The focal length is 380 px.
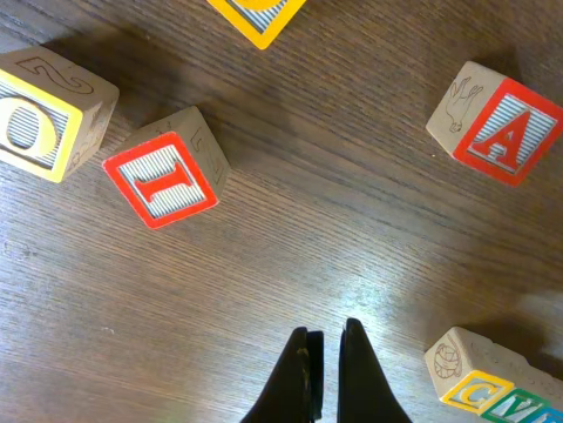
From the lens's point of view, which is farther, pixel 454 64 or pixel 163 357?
pixel 163 357

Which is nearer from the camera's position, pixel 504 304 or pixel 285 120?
pixel 285 120

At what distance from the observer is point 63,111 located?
123 mm

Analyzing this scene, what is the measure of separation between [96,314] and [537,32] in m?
0.241

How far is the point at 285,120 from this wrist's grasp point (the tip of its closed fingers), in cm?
9.1

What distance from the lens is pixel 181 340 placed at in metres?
0.221

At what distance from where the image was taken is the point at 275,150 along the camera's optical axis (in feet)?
0.524

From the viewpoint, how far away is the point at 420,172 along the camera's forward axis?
0.162 m

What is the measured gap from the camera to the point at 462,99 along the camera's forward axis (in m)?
0.130

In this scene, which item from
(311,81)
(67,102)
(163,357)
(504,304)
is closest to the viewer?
(67,102)

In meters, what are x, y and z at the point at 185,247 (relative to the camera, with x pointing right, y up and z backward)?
(-0.045, -0.017, -0.187)

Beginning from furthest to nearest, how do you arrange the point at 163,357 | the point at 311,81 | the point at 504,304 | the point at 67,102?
the point at 163,357
the point at 504,304
the point at 311,81
the point at 67,102

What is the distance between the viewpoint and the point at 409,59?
13.8 cm

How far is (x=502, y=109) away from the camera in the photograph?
0.382 feet

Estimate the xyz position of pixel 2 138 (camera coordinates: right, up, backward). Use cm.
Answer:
(-8.8, 2.3, -12.9)

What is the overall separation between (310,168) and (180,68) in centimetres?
6.3

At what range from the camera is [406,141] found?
6.10 inches

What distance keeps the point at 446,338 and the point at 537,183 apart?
3.97 inches

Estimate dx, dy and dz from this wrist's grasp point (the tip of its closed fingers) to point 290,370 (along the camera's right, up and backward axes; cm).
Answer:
(-0.6, 0.3, 2.1)

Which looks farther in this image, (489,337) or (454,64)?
(489,337)

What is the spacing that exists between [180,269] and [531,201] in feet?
0.565

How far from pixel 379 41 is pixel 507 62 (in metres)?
0.050

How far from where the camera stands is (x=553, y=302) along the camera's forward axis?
19.8cm

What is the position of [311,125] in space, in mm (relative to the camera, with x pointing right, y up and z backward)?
(12, 35, -153)

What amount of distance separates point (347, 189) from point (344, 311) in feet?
0.247

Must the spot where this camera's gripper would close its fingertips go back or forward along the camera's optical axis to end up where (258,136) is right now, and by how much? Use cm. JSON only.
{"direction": "forward", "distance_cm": 6.2}

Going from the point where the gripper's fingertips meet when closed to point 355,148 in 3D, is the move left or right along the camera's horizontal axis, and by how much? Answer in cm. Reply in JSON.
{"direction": "right", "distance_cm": 2.3}
